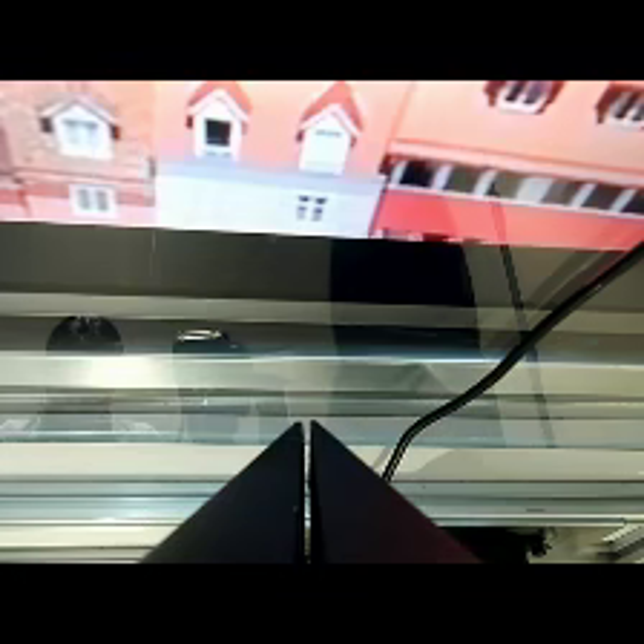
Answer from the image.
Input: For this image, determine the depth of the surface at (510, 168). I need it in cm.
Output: 22.8 centimeters
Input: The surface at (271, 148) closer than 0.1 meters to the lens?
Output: No
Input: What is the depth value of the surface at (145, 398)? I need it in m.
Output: 0.398 meters
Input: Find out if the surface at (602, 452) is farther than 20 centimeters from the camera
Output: Yes
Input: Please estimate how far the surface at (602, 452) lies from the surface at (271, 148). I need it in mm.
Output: 294 millimeters
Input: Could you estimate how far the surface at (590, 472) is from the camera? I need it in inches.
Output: 17.0 inches
